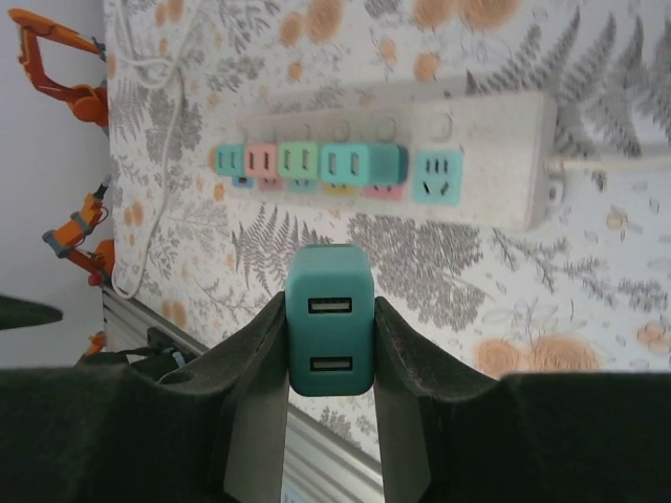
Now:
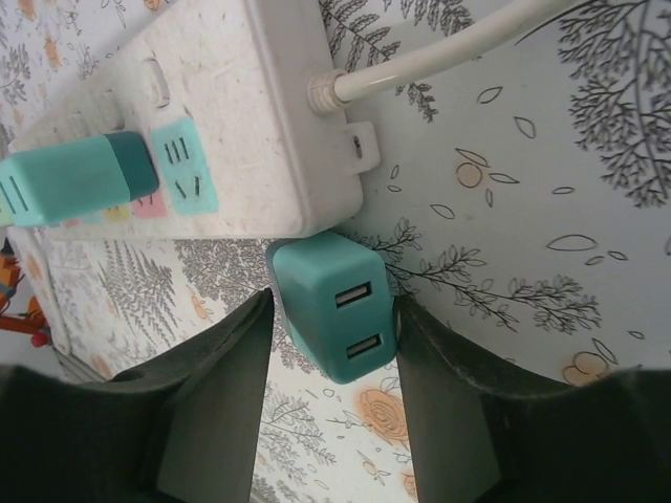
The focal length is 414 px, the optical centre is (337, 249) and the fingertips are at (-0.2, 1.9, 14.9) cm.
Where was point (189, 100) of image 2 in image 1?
[467, 143]
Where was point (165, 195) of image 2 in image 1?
[406, 188]
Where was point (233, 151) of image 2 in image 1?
[489, 178]
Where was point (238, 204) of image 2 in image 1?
[476, 206]
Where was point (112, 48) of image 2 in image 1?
[367, 89]
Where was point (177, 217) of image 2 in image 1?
[411, 203]
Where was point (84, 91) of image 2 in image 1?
[364, 113]
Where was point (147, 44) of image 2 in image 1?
[448, 106]
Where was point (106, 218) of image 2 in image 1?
[324, 191]
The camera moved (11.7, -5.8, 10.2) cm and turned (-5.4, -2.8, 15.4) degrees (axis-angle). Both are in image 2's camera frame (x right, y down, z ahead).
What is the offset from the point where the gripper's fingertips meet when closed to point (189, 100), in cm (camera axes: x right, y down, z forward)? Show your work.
Same point in image 1: (467, 143)
Lens distortion: small
Without the rotation = (467, 143) rotated by (5.4, 2.8, -15.4) degrees = (454, 63)
Shift in x = 454 - 189 = 265 px
Pixels from centre = 454 - 337 = 117 px
Depth = (focal length * move right - pixels from centre * move ahead) / shift = (414 * 11.7 - 117 * 10.2) / 265 = (4843.8 - 1193.4) / 265 = 3650.4 / 265 = 13.8 cm
Right of the camera = (x - centre x) * depth / focal length = (189 - 337) * 13.8 / 414 = -4.9 cm
Down from the camera = (y - centre y) * depth / focal length = (100 - 249) * 13.8 / 414 = -5.0 cm
Offset = (right, down, depth) - fingertips = (-4.9, -5.0, 13.8) - (-0.2, 1.9, 14.9) = (-4.7, -6.9, -1.1) cm
If I closed now, would that point be between the fingertips? no
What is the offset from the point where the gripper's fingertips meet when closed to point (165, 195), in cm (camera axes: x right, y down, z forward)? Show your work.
Same point in image 1: (406, 188)
Lens distortion: small
Without the rotation = (406, 188) rotated by (5.4, 2.8, -15.4) degrees = (404, 128)
Shift in x = 404 - 165 = 239 px
Pixels from centre = 404 - 337 = 67 px
Depth = (focal length * move right - pixels from centre * move ahead) / shift = (414 * 11.7 - 67 * 10.2) / 239 = (4843.8 - 683.4) / 239 = 4160.4 / 239 = 17.4 cm
Right of the camera = (x - centre x) * depth / focal length = (165 - 337) * 17.4 / 414 = -7.2 cm
Down from the camera = (y - centre y) * depth / focal length = (195 - 249) * 17.4 / 414 = -2.3 cm
Offset = (right, down, depth) - fingertips = (-7.2, -2.3, 17.4) - (-0.2, 1.9, 14.9) = (-7.0, -4.2, 2.5) cm
If I closed now, would that point be between the fingertips? no
